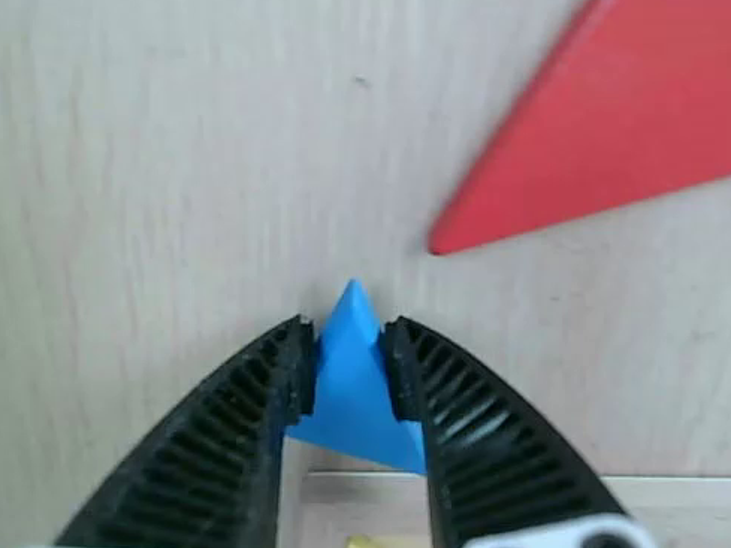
depth from camera for the light blue triangle located at (352,409)
Use inches. 5in.
Looking at this photo, what's the depth of the surface at (722,409), in inches? 6in.
The surface at (181,217) — depth, in inches? 5in.
The surface at (413,156) vs the surface at (631,496): is the first one farther from the camera? No.
How far apart, point to point, are the light blue triangle located at (352,409) and the surface at (181,217), in inches? 2in.
How far does the surface at (719,211) lie from the point of view of this shot, in inches? 5in.
Has the surface at (280,75) got more than 3.1in of space between it and the camera? Yes.
